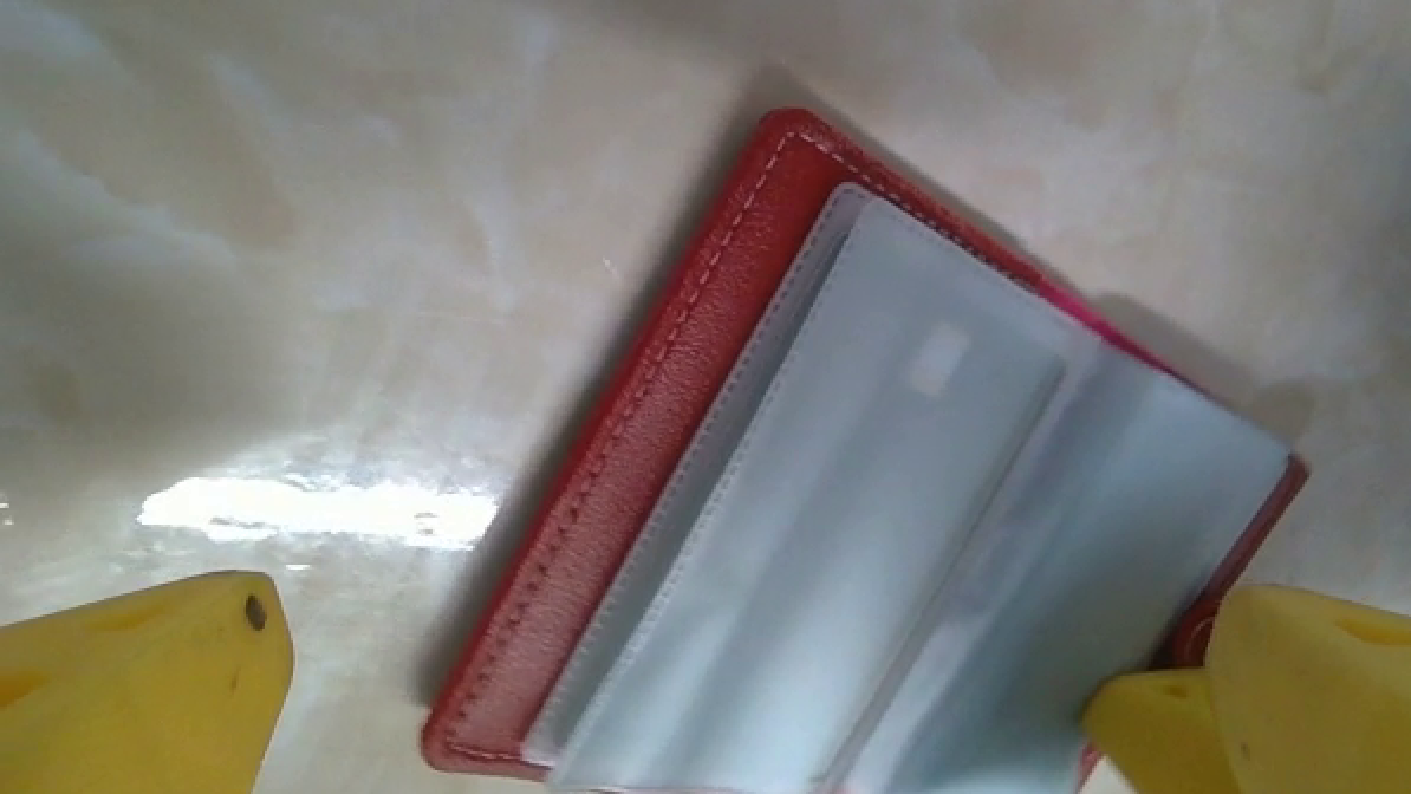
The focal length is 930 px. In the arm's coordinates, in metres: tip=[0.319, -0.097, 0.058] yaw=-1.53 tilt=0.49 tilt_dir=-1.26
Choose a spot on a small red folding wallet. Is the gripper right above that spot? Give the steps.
Small red folding wallet: at (880, 502)
Spot straight below the gripper: (604, 440)
Offset right in the picture ~ 0.045 m
Offset up in the picture ~ -0.020 m
Picture right, in the arm's axes = (cos(yaw), sin(yaw)) = (cos(-1.53), sin(-1.53)) = (0.041, -0.999)
Picture up, in the arm's axes = (-sin(yaw), cos(yaw)) = (0.999, 0.041)
Move = offset right * picture right + offset up * picture up = 0.045 * (0.041, -0.999) + (-0.020) * (0.999, 0.041) = (-0.018, -0.046) m
New position = tip + move = (0.319, -0.097) + (-0.018, -0.046) = (0.301, -0.143) m
Length of the move = sqrt((-0.018)**2 + (-0.046)**2) = 0.049 m
Lined up (within 0.02 m)? 0.049 >= 0.02, so no
